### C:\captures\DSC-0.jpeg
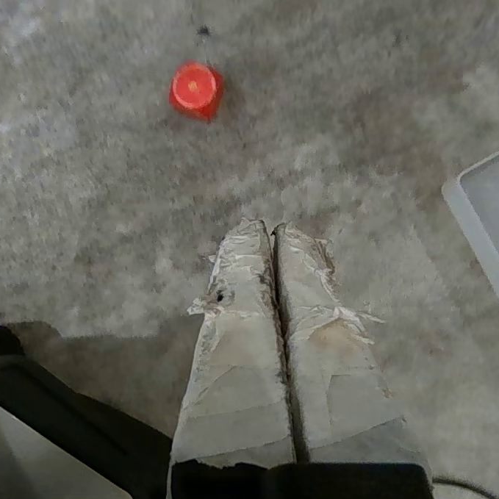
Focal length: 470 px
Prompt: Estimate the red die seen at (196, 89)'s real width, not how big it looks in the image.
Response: 5.7 cm

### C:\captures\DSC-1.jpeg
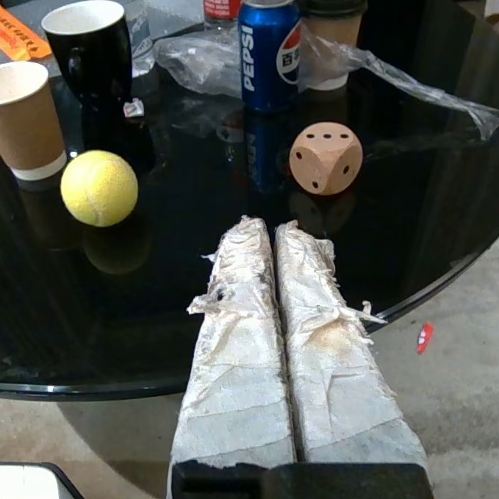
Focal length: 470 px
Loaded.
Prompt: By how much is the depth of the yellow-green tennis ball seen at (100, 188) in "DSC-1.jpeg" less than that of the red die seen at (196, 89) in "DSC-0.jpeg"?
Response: 11.7 cm

